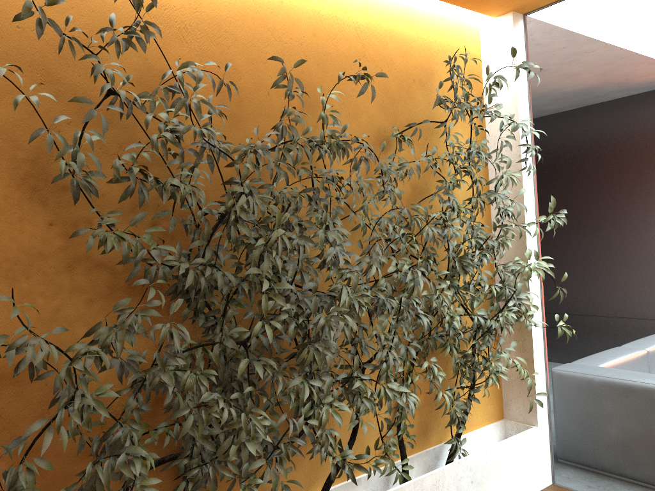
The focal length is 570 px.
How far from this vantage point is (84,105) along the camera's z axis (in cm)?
220

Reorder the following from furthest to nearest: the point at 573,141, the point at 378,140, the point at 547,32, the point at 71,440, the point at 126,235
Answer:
the point at 573,141 → the point at 547,32 → the point at 378,140 → the point at 71,440 → the point at 126,235

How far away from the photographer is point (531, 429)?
351cm

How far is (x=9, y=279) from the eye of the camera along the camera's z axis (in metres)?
2.03

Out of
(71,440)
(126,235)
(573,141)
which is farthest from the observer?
(573,141)

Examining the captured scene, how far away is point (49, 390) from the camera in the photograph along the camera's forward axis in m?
2.09

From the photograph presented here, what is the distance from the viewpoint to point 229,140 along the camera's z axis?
2.58m

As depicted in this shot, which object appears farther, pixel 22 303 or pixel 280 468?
pixel 280 468

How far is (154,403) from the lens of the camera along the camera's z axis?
2329 mm

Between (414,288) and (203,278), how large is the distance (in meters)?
0.97

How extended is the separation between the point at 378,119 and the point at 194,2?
1152mm

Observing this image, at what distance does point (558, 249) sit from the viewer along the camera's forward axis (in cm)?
680

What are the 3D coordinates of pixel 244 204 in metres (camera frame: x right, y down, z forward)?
(-0.33, -0.16, 2.24)

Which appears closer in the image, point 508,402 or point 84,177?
point 84,177

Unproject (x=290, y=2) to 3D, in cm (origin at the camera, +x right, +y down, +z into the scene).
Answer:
(-18, -120, 281)

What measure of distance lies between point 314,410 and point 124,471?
107cm

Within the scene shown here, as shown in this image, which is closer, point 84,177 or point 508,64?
point 84,177

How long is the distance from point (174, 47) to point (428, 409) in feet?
7.75

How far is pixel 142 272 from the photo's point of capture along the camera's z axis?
2.32 meters

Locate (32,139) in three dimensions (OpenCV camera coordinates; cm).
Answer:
(-100, -36, 192)

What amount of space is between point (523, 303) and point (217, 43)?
2379 mm

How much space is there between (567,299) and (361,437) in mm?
4622

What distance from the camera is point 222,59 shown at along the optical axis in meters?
2.58
